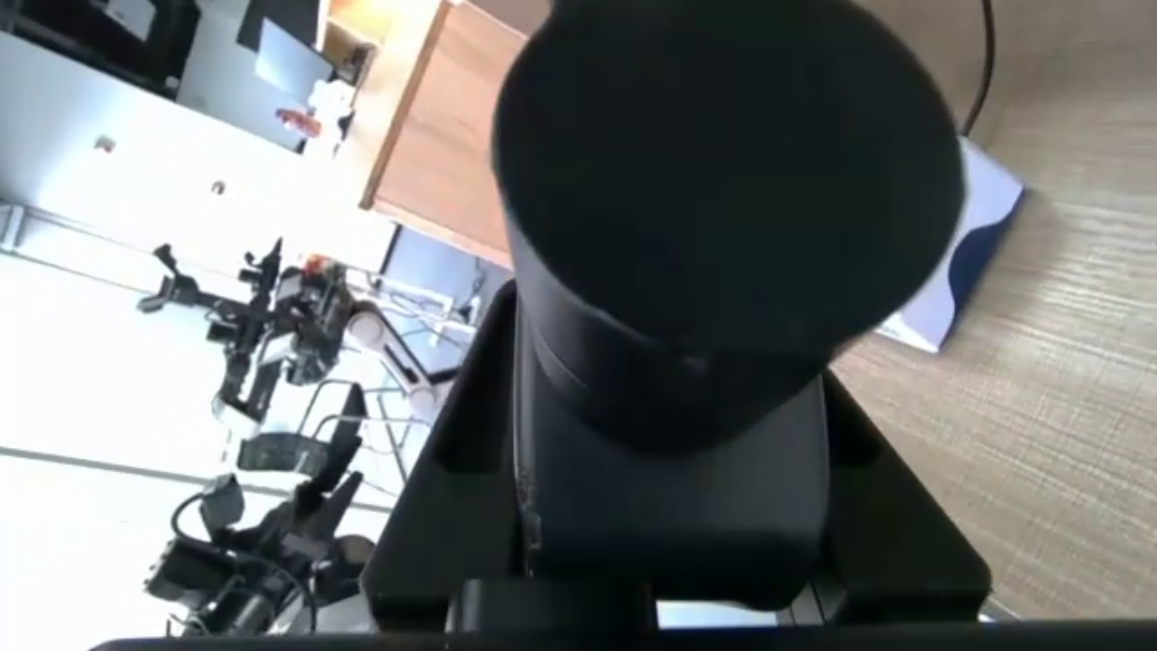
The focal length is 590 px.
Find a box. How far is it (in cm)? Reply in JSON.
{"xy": [917, 326], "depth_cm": 33.0}
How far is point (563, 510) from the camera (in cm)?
6.8
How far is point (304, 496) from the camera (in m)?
0.613
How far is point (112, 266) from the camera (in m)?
3.766
